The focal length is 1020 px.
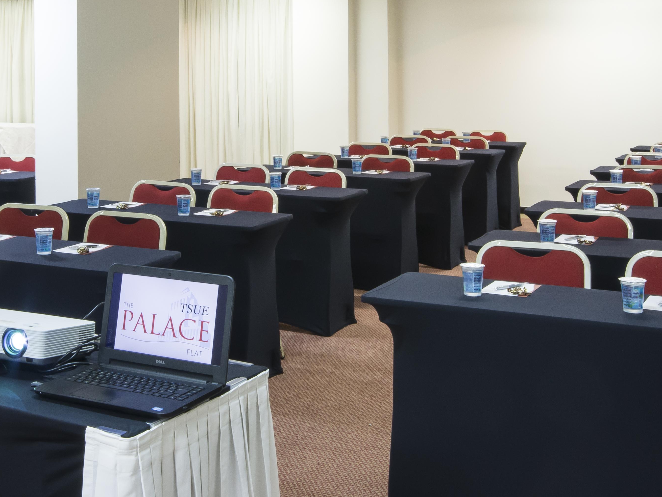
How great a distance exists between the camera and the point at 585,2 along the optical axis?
1336 centimetres

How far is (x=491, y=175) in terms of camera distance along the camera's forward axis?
10140 millimetres

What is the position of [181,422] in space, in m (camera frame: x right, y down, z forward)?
(-0.33, 0.38, 2.24)

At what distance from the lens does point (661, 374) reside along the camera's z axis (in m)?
3.20

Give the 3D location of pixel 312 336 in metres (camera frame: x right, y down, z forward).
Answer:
(-0.13, 0.55, 6.46)

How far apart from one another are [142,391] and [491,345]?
140 centimetres

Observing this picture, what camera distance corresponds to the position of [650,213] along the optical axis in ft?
19.9

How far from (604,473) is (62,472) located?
1.76m

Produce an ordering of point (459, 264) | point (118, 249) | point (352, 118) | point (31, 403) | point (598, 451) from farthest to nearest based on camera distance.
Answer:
point (352, 118), point (459, 264), point (118, 249), point (598, 451), point (31, 403)

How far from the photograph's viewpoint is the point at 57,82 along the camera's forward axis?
8382mm

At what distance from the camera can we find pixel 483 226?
10133mm

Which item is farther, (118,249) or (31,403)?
(118,249)

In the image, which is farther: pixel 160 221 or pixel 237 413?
pixel 160 221

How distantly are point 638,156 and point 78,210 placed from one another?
6.38 meters

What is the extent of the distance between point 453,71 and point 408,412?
1104 centimetres

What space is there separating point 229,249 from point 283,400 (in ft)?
2.76

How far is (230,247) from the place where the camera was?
5.38m

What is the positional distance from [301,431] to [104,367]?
7.67 ft

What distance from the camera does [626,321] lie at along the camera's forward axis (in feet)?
10.5

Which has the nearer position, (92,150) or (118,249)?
(118,249)

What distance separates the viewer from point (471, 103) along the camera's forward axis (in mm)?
14033

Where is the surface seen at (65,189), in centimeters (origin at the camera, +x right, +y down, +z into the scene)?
(-226, -50, 848)

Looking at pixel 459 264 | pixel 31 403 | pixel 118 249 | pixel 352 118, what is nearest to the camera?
pixel 31 403
